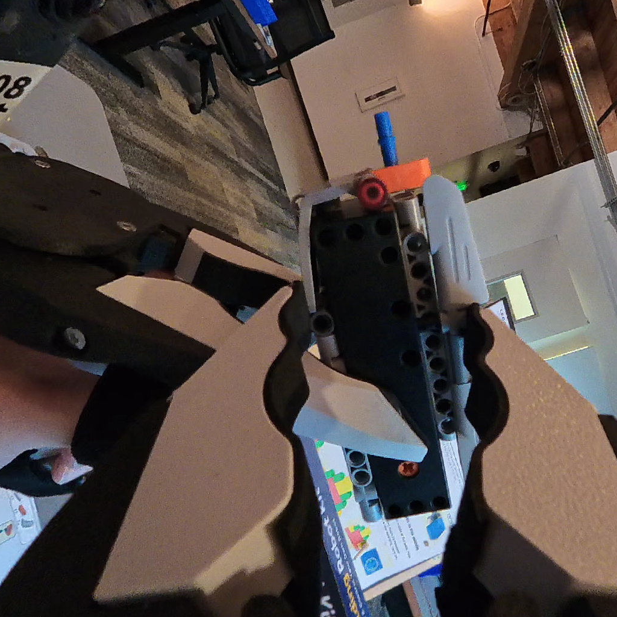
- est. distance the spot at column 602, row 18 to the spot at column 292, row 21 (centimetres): 345
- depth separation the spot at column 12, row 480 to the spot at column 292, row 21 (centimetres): 279
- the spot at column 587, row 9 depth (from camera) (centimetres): 468
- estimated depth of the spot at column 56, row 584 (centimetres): 7
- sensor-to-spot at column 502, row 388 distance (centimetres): 9
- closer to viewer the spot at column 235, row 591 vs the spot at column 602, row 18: spot at column 235, row 591
